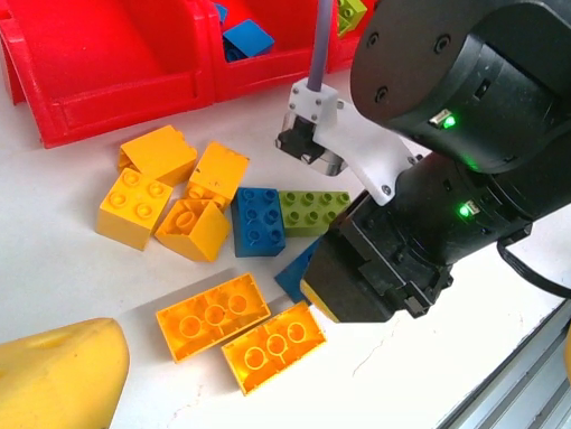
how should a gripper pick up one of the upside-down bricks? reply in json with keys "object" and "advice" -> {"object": "upside-down brick", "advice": "grip it by two opposite long sides and lift straight up"}
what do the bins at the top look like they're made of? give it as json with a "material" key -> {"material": "plastic"}
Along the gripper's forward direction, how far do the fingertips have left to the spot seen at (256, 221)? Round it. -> The spot seen at (256, 221) is 20 cm ahead.
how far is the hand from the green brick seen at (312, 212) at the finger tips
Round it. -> Approximately 25 cm.
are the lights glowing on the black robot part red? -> no, they're green
